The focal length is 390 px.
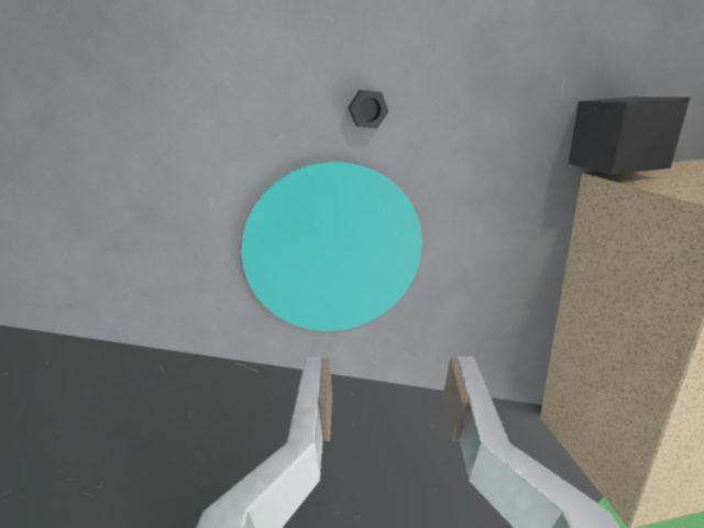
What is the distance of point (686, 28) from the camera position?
0.197m

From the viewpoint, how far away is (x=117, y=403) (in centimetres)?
23.1

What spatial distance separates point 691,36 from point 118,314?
1.095 feet

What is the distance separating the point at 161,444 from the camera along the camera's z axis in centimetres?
24.9

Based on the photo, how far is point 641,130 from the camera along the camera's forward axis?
0.180 m

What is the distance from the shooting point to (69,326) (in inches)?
8.12

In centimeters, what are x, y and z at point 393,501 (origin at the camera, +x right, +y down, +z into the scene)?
(3.3, 19.0, 30.9)

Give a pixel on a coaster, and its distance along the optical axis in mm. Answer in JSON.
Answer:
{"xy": [331, 245], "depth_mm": 208}

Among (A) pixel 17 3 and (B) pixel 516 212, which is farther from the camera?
(B) pixel 516 212

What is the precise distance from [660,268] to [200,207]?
22.1 centimetres

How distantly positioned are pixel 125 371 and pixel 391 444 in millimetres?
185

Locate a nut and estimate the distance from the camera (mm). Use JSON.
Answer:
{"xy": [380, 111], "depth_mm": 182}

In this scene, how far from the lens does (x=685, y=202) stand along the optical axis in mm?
163

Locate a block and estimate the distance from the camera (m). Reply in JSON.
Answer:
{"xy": [627, 133], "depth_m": 0.179}

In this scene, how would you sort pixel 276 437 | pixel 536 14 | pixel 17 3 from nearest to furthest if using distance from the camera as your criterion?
pixel 17 3 → pixel 536 14 → pixel 276 437

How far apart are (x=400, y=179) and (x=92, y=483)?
27.5 cm

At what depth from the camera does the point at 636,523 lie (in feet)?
0.718

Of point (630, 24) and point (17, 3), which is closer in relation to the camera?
point (17, 3)

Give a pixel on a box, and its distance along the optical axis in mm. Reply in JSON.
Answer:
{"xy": [634, 342], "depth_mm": 199}

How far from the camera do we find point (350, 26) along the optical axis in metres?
0.172

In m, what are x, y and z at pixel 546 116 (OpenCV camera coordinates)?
(0.102, -0.078, 0.203)
